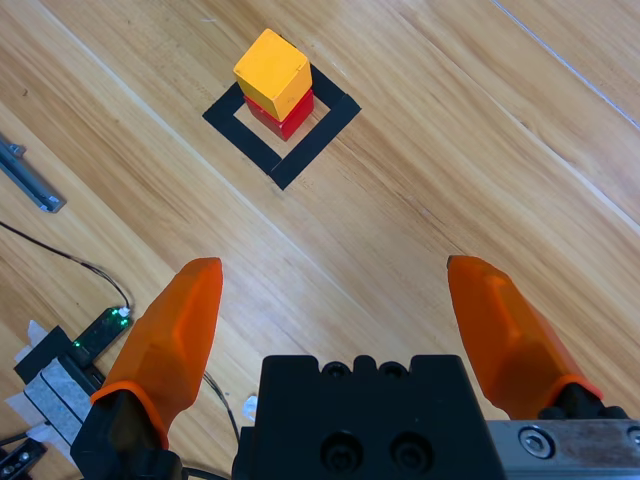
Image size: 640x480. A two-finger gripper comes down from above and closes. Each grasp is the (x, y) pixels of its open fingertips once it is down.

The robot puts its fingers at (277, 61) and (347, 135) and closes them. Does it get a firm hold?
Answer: No

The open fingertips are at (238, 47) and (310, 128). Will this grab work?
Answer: Yes

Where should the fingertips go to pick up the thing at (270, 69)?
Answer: [[233, 86], [320, 85]]

